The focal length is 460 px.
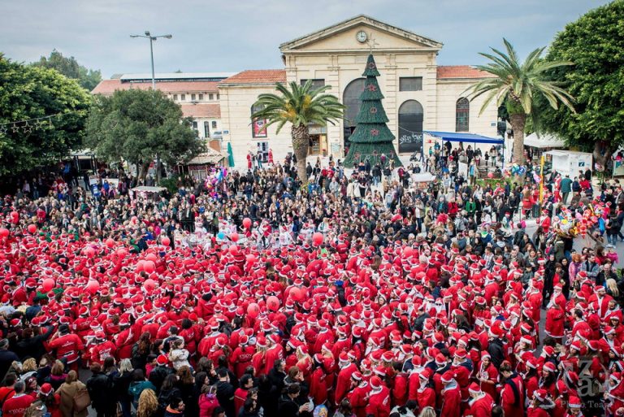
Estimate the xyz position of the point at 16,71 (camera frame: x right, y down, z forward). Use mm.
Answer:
(-21257, -9883, 32906)

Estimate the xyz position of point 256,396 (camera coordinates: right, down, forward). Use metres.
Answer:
(-0.91, 3.08, 7.50)

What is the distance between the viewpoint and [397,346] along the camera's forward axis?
8.59 m

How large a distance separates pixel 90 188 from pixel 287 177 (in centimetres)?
1533

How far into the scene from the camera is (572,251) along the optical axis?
1549 centimetres

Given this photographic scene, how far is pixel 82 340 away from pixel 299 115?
21.9 metres

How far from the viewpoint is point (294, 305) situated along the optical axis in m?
11.3

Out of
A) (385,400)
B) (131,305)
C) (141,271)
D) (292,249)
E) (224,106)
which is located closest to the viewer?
(385,400)

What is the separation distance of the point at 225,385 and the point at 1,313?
22.8ft

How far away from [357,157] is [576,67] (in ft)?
50.1

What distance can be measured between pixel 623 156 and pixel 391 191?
17650mm

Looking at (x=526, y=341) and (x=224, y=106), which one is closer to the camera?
(x=526, y=341)

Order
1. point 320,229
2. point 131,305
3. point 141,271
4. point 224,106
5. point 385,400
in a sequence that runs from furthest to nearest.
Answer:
point 224,106, point 320,229, point 141,271, point 131,305, point 385,400

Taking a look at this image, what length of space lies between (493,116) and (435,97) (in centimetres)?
580

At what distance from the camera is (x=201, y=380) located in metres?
7.78

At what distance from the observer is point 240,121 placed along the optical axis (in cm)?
4347

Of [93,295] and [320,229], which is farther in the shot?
[320,229]

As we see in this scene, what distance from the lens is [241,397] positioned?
7910 mm

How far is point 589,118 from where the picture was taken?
27984 mm

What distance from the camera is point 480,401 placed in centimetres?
704

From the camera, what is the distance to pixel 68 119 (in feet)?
119

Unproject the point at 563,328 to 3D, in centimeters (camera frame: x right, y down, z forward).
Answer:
(558, 267, 1015)

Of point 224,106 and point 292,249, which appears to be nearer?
point 292,249
